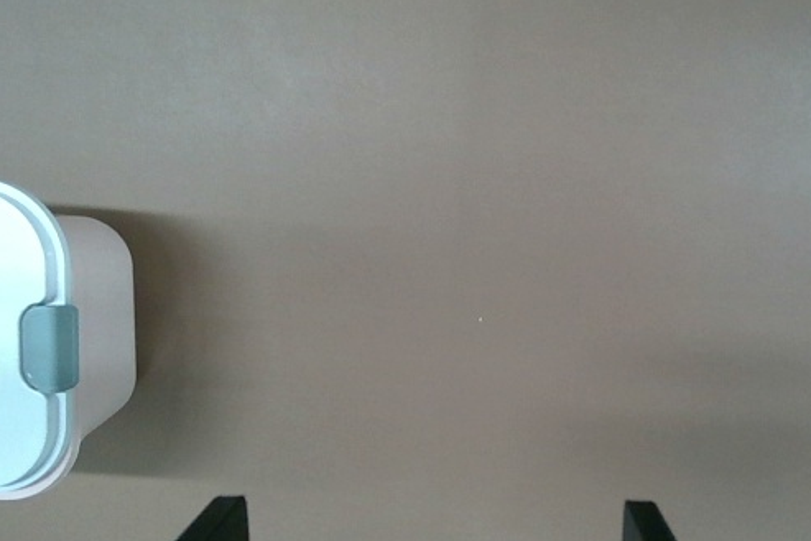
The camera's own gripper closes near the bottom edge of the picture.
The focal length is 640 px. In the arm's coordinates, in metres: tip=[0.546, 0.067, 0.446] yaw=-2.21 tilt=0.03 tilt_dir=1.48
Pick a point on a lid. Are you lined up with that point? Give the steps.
Lid: at (13, 311)
Going straight down, the gripper lands at: (482, 285)
Offset right in the picture ≈ -0.339 m
Offset up in the picture ≈ 0.005 m (as if seen from straight overhead; perspective puts the point's pixel below the landing spot)
Picture right, in the arm's axes = (cos(yaw), sin(yaw)) = (cos(-2.21), sin(-2.21)) = (-0.597, -0.803)
Picture up, in the arm's axes = (-sin(yaw), cos(yaw)) = (0.803, -0.597)
Move = offset right × picture right + offset up × picture up = -0.339 × (-0.597, -0.803) + 0.005 × (0.803, -0.597) = (0.206, 0.269) m
Target = tip + move = (0.546, 0.067) + (0.206, 0.269) = (0.752, 0.336) m
Length of the move = √(0.206² + 0.269²) = 0.339 m
Lined up (within 0.02 m)? 0.339 ≥ 0.02, so no
